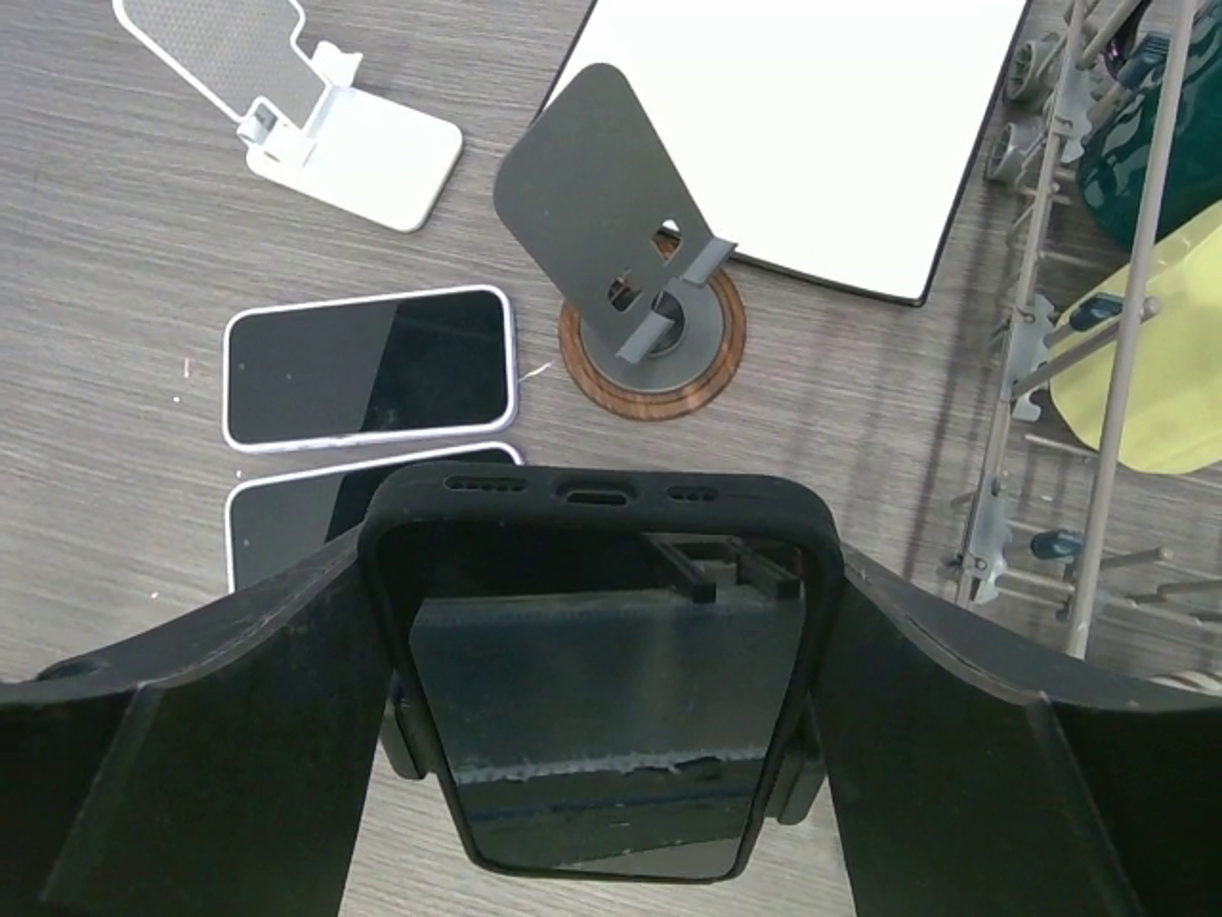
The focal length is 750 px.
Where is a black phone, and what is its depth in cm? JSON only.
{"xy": [604, 639], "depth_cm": 12.5}
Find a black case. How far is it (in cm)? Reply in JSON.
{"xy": [426, 495], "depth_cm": 11.3}
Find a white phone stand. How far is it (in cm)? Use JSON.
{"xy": [358, 151], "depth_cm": 40.1}
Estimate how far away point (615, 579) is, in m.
0.118
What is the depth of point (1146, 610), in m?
0.325
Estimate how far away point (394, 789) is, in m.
0.347
